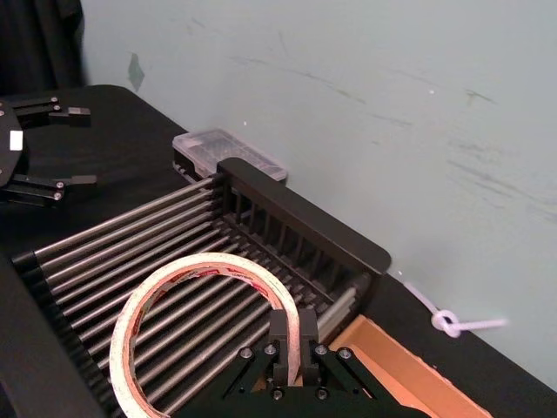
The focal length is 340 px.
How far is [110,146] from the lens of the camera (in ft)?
1.79

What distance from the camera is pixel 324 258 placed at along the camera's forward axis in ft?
1.09

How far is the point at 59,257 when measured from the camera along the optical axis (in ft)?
0.93

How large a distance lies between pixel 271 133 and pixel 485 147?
26.3 cm

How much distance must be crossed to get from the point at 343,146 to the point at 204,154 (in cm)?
19.4

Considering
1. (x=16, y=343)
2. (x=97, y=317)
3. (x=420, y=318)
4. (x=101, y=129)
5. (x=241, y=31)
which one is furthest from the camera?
(x=101, y=129)

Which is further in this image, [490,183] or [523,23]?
[490,183]

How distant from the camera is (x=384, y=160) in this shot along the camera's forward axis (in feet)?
1.16

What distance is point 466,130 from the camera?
0.29 meters

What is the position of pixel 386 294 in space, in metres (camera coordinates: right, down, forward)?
(0.118, 0.090, 0.380)

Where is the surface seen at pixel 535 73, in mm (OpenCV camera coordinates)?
(180, -99, 240)

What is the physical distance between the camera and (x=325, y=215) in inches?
13.10

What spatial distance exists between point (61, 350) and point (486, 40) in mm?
357

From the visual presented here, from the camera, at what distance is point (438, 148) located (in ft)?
1.01

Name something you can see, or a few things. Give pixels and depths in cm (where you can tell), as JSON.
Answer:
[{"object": "white knotted cord", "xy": [447, 324]}, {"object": "white tape", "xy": [204, 259], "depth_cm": 19.3}]

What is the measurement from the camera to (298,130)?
42.6cm

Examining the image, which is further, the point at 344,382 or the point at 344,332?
the point at 344,332

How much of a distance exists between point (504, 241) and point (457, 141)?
9.7 cm
